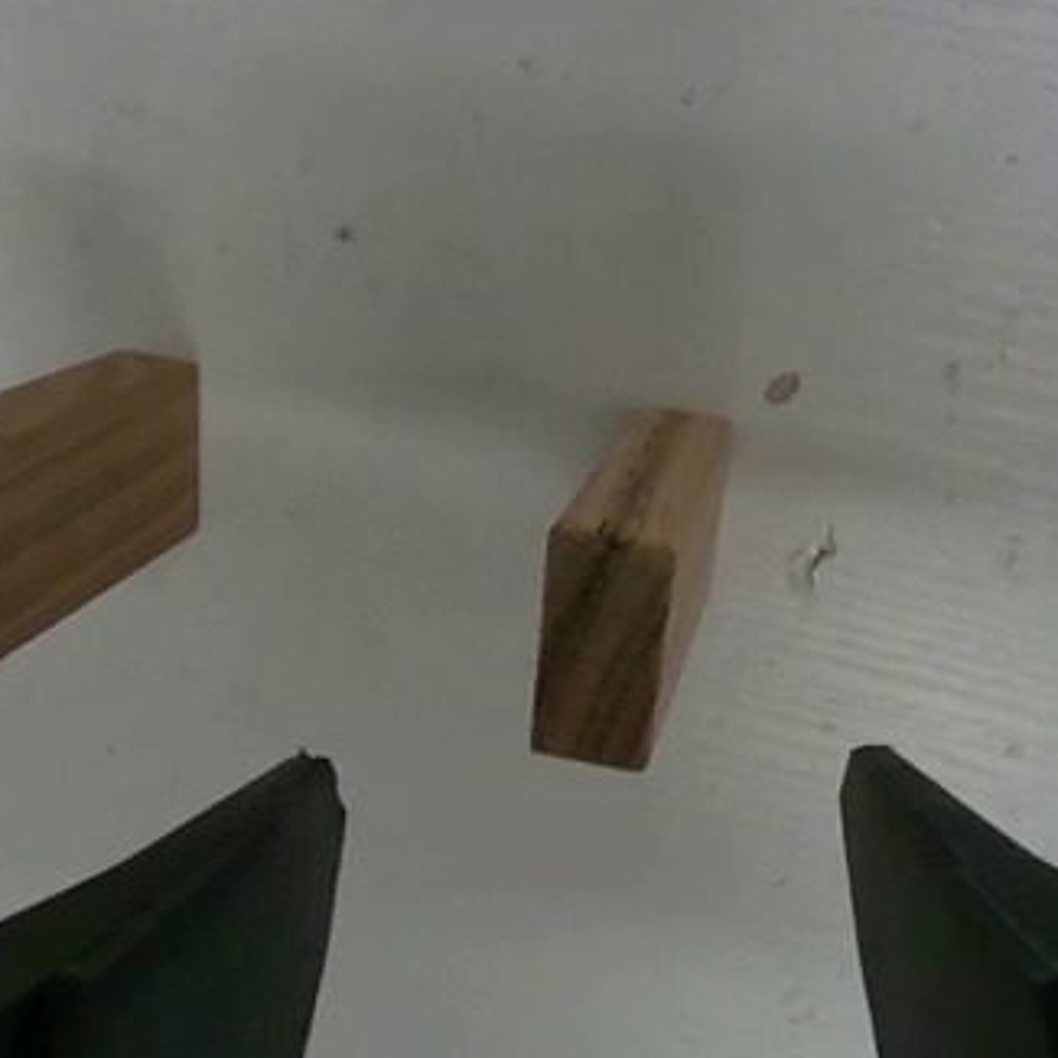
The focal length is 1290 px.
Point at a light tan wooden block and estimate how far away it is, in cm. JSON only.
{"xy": [17, 502], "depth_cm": 16.7}
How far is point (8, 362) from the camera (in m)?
0.214
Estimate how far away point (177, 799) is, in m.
0.242
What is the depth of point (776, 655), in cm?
20.9
